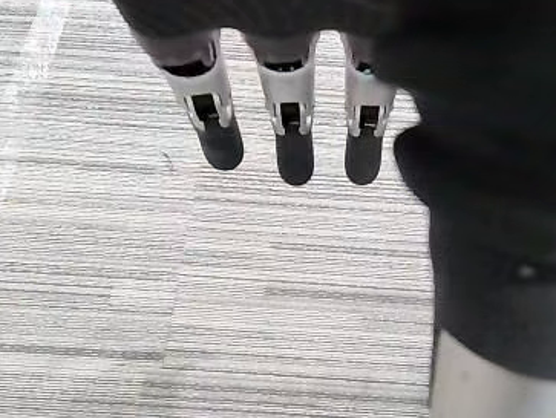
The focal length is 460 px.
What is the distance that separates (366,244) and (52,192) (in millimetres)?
474

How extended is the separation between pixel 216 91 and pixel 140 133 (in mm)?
681

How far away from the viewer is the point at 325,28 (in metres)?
0.077

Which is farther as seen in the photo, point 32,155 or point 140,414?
point 32,155

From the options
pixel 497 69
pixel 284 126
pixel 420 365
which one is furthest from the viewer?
pixel 420 365

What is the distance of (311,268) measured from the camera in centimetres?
64.9

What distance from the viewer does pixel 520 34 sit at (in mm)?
50

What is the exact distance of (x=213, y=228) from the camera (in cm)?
69.8

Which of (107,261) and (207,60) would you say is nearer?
(207,60)

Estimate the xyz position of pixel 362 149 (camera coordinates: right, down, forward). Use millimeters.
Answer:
(34, -23, 187)

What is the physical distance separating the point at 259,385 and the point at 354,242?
23.9cm

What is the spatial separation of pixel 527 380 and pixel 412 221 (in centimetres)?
62.7

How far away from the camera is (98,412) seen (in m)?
0.587

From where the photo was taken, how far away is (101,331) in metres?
0.640

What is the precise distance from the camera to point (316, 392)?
22.23 inches

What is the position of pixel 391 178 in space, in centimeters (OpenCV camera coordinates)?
(17.4, -4.7, 70.8)

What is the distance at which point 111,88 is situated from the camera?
0.852 metres

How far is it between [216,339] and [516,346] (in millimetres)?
586

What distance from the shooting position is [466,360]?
0.068 metres

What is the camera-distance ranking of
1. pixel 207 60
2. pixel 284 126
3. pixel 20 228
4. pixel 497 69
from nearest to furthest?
pixel 497 69 → pixel 207 60 → pixel 284 126 → pixel 20 228

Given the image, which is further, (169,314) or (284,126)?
(169,314)

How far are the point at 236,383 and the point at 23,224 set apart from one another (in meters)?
0.398

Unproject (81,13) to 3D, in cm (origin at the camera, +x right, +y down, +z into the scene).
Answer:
(-33.6, -33.5, 94.4)
